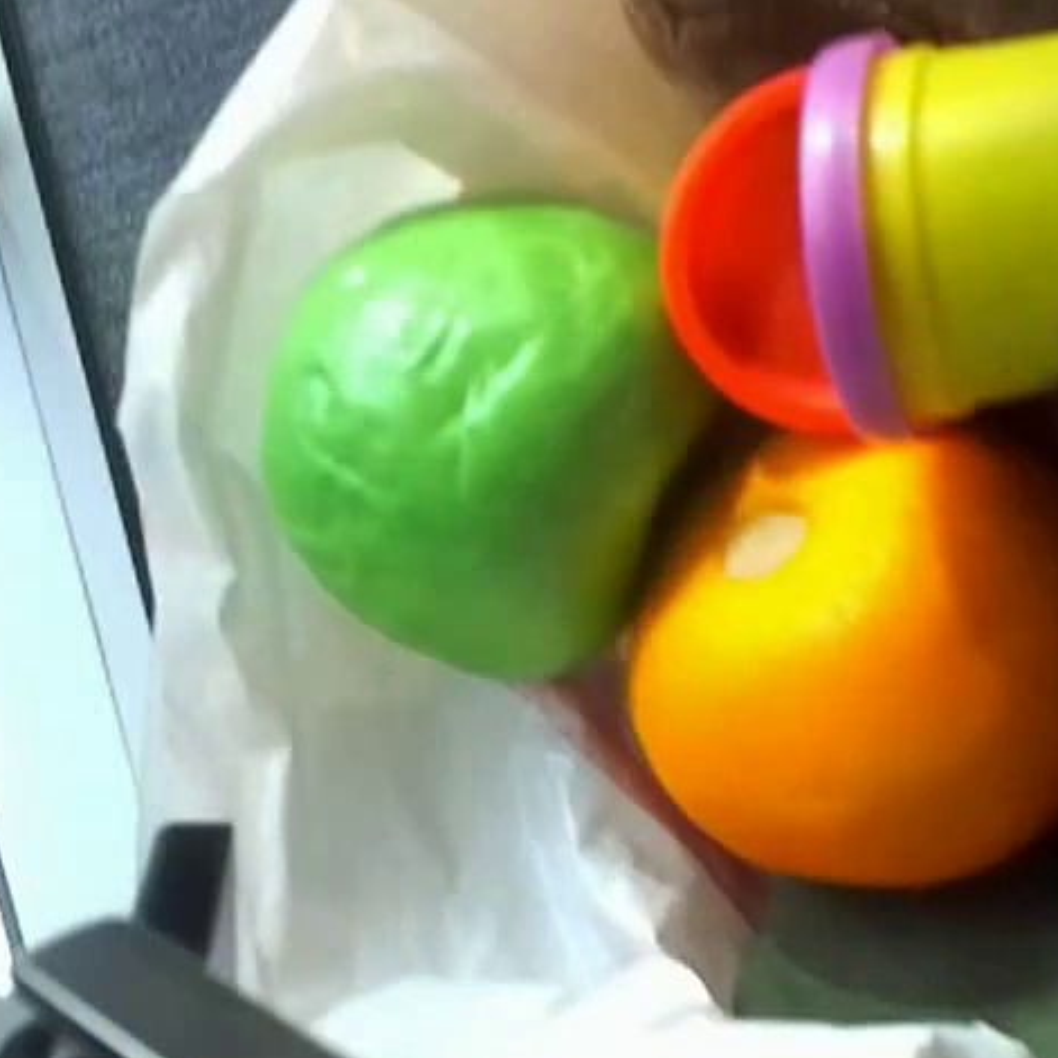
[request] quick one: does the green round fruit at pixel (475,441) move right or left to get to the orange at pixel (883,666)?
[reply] right
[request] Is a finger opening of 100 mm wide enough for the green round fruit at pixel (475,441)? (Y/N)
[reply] Y
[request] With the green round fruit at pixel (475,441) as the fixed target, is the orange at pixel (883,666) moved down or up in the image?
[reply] up
